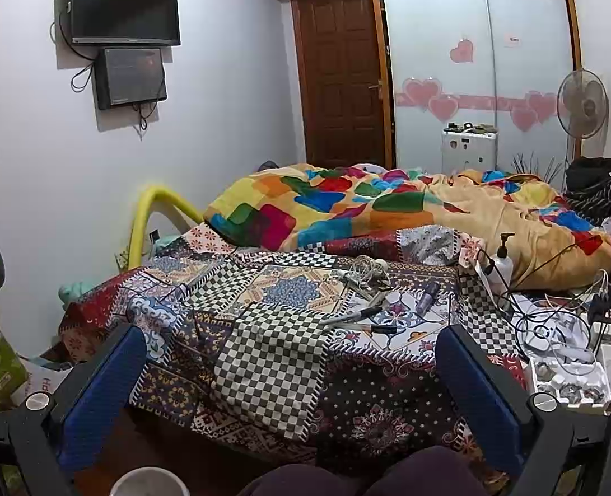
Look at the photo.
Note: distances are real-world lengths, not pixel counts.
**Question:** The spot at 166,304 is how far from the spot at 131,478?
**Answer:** 423 mm

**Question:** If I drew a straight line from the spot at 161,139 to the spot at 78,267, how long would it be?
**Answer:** 800 mm

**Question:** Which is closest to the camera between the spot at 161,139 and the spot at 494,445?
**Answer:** The spot at 494,445

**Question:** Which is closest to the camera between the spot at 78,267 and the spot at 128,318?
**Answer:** The spot at 128,318

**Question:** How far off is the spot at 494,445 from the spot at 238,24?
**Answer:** 2753 mm

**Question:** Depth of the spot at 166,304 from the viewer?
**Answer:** 679 mm

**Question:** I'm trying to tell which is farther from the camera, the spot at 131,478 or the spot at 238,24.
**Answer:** The spot at 238,24

